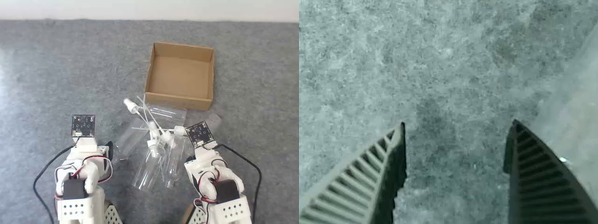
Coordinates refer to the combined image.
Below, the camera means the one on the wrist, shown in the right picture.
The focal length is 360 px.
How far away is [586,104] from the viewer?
156 mm

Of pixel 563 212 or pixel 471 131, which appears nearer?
pixel 563 212

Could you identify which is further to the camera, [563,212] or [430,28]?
[430,28]

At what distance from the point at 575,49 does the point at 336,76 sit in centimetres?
11.2

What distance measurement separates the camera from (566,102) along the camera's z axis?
6.21 inches

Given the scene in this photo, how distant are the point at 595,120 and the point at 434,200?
0.251 ft

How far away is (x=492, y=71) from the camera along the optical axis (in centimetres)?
16.3

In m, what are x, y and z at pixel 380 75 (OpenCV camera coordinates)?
(-0.032, -0.017, 0.164)

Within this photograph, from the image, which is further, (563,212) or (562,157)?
(562,157)

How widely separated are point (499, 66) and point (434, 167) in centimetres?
5.5

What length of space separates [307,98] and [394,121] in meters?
0.042

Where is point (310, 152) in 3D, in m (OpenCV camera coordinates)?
(-0.060, 0.018, 0.156)

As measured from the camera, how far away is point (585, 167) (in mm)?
150

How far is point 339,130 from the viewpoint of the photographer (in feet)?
0.519

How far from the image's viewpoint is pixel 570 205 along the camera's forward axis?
9.0 cm

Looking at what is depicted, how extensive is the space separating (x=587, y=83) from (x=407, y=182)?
9.0 cm

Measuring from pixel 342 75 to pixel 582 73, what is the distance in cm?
11.0

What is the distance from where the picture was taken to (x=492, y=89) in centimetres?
16.1

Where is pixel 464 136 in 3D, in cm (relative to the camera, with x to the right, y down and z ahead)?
(0.7, 1.1, 15.7)

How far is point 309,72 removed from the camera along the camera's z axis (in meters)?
0.165

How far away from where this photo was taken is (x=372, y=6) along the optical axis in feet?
0.566
